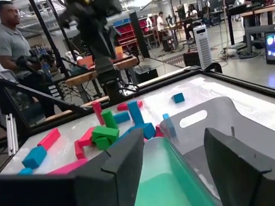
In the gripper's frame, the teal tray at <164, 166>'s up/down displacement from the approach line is 15.8 centimetres down.
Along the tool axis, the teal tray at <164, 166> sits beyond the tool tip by 16.3 centimetres.
